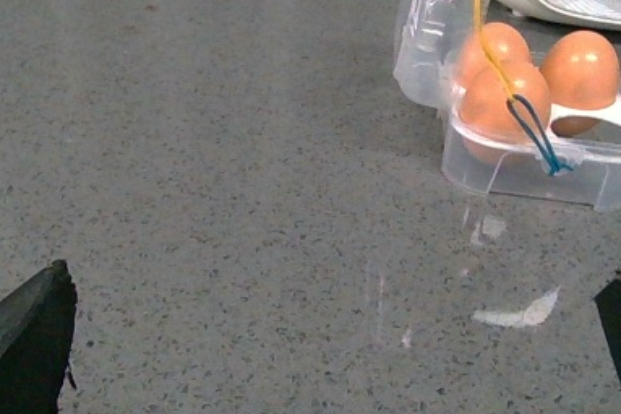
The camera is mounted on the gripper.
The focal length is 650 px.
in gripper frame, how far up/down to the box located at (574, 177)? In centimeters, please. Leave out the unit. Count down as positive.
10.2
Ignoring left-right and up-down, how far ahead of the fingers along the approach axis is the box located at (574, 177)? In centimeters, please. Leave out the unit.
19.1
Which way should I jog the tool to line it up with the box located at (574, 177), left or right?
right
